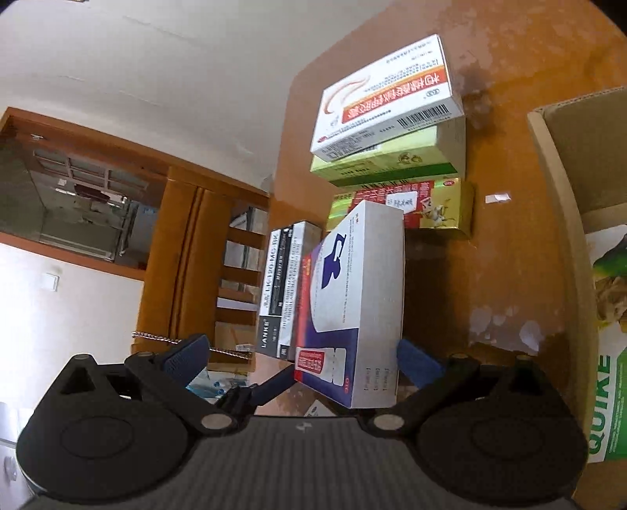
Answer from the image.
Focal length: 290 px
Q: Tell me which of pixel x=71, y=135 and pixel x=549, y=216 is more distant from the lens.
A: pixel x=71, y=135
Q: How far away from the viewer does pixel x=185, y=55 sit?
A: about 92.7 centimetres
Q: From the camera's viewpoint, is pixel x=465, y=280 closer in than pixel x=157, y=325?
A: yes
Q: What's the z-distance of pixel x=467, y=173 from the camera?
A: about 18.8 centimetres
